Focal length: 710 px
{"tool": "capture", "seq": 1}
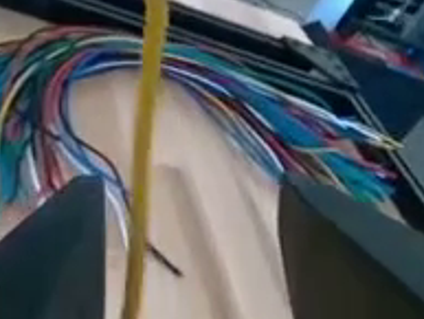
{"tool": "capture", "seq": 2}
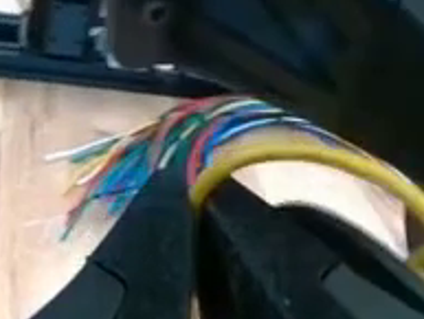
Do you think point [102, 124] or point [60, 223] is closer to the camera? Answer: point [60, 223]
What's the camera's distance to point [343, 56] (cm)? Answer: 9.1
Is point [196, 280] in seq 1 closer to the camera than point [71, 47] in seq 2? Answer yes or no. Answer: Yes
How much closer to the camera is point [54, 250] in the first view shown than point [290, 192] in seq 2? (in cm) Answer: 40.8
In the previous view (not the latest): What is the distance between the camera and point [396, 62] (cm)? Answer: 221.7
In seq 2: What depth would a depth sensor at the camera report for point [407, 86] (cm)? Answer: 8.7
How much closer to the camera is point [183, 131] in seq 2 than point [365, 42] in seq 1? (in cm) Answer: 177.0
